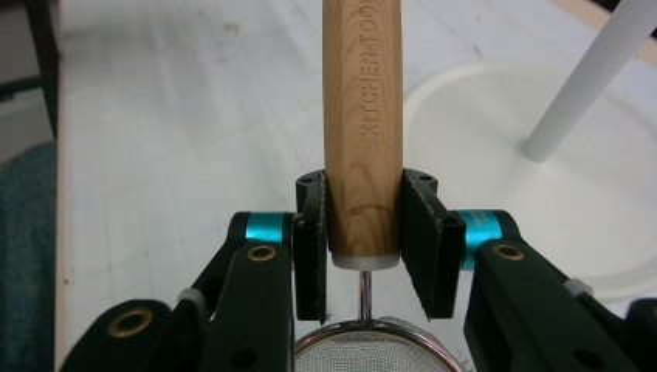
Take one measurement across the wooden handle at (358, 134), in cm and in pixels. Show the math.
Real span ≈ 2.2 cm
Edge pixels: (324, 135), (400, 134)
Apparent span = sqrt((400 - 324)^2 + (135 - 134)^2) = 76 px
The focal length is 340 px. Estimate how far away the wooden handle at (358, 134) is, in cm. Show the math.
Depth = focal length * real span / apparent span = 340 * 2.2 / 76 = 9.8 cm
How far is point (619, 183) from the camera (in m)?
0.226
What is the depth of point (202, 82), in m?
0.314
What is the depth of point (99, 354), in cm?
4.7
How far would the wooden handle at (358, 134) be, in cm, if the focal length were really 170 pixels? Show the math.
Depth = focal length * real span / apparent span = 170 * 2.2 / 76 = 4.9 cm
